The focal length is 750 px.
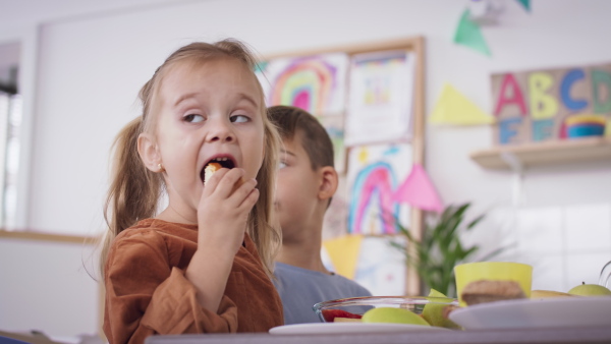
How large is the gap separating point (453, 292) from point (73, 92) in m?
2.47

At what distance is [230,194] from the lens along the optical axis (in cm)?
85

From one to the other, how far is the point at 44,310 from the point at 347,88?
5.61 ft

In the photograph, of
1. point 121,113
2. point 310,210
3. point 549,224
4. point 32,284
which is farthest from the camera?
point 121,113

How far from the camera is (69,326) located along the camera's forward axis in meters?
2.60

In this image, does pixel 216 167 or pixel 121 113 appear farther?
pixel 121 113

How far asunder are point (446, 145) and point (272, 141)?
2.17 metres

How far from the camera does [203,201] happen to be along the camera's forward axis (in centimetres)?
84

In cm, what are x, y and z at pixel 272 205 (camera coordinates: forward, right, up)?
(127, -6, -6)

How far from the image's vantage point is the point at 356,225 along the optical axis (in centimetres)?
330

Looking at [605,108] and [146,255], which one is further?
[605,108]

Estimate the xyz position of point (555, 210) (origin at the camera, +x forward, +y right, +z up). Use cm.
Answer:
(312, 104, -16)

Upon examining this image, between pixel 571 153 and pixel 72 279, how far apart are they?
1.97 m

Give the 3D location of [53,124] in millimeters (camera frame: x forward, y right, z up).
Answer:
(4281, -1435, 270)

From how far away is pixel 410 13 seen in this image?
11.6 feet

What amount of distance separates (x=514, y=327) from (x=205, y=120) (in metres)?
0.52

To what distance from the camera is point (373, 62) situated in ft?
11.6

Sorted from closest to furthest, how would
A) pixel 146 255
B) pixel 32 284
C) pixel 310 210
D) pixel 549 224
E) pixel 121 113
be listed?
pixel 146 255 < pixel 310 210 < pixel 32 284 < pixel 549 224 < pixel 121 113

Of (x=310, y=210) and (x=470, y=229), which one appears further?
(x=470, y=229)

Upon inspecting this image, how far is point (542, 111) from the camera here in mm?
3182

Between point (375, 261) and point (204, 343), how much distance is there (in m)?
2.70

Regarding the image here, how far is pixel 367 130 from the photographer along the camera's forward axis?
11.3 feet

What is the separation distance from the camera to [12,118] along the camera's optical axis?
4.73 m
